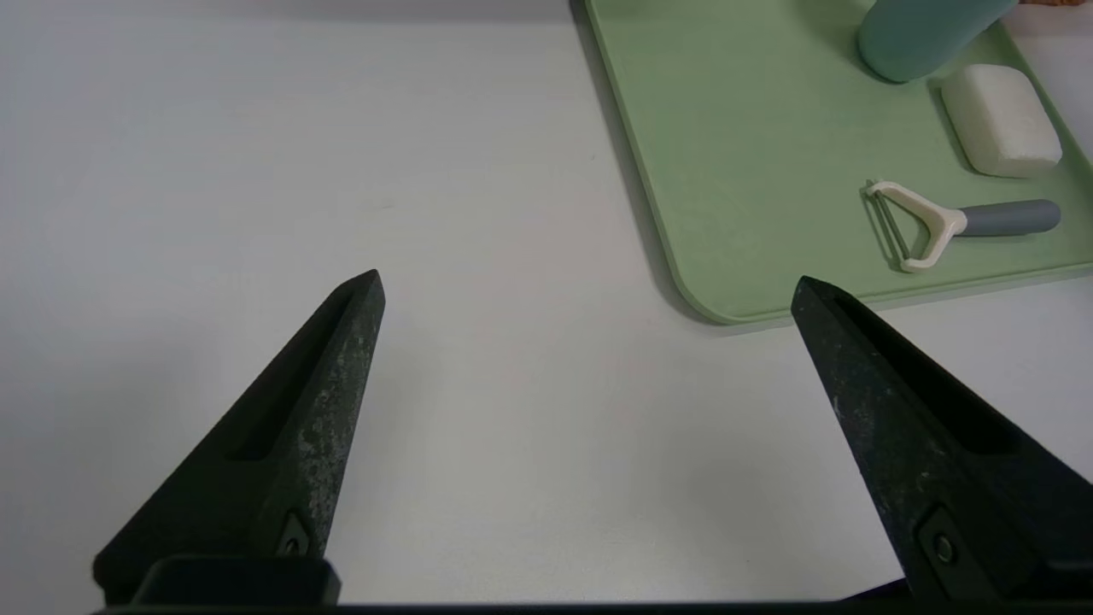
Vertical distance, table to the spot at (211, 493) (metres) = 0.177
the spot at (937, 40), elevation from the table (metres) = 0.044
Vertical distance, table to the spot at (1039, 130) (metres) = 0.028
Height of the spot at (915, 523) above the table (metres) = 0.179
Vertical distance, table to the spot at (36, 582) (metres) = 0.000
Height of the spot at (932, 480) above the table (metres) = 0.186
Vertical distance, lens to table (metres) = 0.257
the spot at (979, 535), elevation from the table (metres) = 0.193
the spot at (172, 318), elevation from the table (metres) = 0.000
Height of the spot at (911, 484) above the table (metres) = 0.181
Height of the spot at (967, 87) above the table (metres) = 0.022
